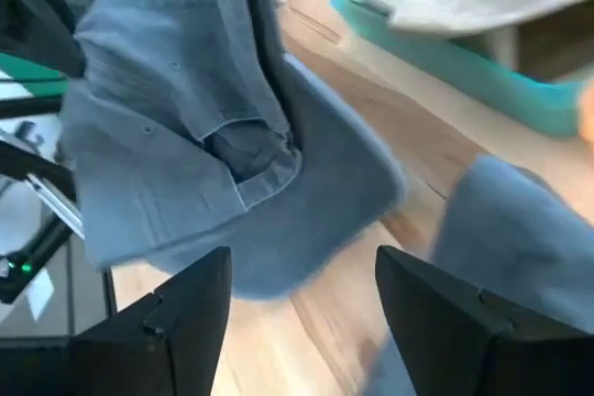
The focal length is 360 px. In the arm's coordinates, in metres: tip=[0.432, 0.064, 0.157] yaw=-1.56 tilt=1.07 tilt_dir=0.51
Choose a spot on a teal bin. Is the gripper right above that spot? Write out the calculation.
Teal bin: at (539, 103)
Where the gripper would land: (461, 330)
Offset right in the image ≈ 0.077 m
Offset up in the image ≈ 0.104 m
Image right, in the arm's axes = (cos(yaw), sin(yaw)) = (cos(-1.56), sin(-1.56)) = (0.011, -1.000)
Image up, in the arm's axes = (-sin(yaw), cos(yaw)) = (1.000, 0.011)
Move = offset right · image right + offset up · image up = 0.077 · (0.011, -1.000) + 0.104 · (1.000, 0.011) = (0.105, -0.076) m
Target = tip + move = (0.432, 0.064) + (0.105, -0.076) = (0.537, -0.012) m
Distance to move = √(0.105² + (-0.076)²) = 0.130 m
Lined up (within 0.02 m)? 0.130 ≥ 0.02, so no
